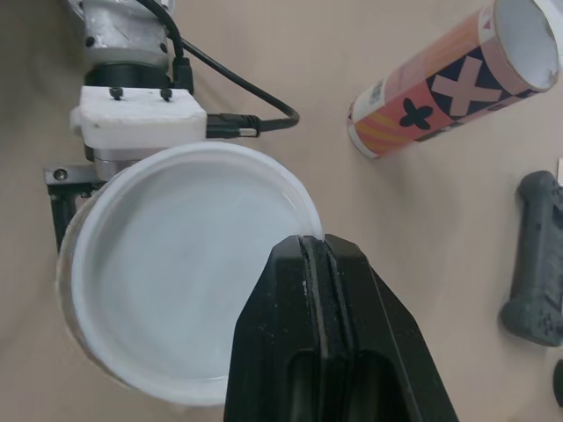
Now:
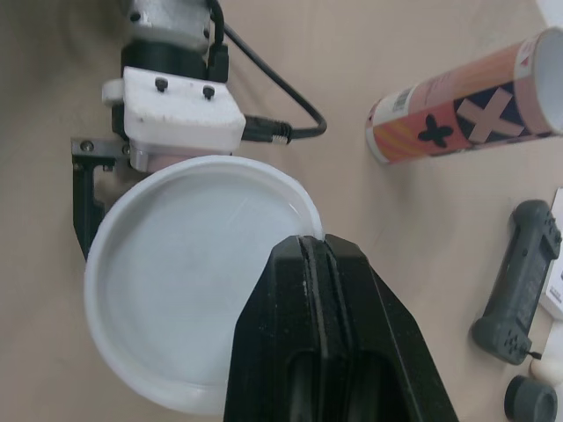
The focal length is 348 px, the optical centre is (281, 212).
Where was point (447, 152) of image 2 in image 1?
[432, 134]
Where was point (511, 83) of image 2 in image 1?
[478, 49]
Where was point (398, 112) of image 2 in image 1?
[375, 104]
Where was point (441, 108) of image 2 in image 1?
[415, 89]
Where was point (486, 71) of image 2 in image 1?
[452, 44]
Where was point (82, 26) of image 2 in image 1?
[48, 71]
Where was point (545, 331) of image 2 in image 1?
out of view
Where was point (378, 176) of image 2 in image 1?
[370, 172]
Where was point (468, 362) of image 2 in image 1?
[504, 351]
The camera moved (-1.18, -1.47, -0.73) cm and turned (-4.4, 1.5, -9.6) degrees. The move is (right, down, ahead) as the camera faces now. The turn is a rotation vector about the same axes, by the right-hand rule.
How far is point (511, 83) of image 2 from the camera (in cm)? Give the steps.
In image 1: (478, 49)
Lens distortion: small
Without the rotation = (478, 49) rotated by (4.4, -1.5, 9.6) degrees = (500, 54)
Parallax in y = 54 - 83 = -29 px
Pixels from centre = 54 - 212 = -158 px
Depth = (focal length * move down - pixels from centre * move ahead) / parallax = (348 * (-1.47) - (-158) * (-0.73)) / (-29) = (-511.56 - 115.34) / (-29) = -626.9 / (-29) = 21.6 cm
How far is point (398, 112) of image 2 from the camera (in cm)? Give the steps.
In image 1: (375, 104)
Lens distortion: small
Without the rotation = (375, 104) rotated by (4.4, -1.5, 9.6) degrees = (387, 92)
Parallax in y = 92 - 112 = -20 px
Pixels from centre = 92 - 212 = -120 px
Depth = (focal length * move down - pixels from centre * move ahead) / parallax = (348 * (-1.47) - (-120) * (-0.73)) / (-20) = (-511.56 - 87.6) / (-20) = -599.16 / (-20) = 30.0 cm
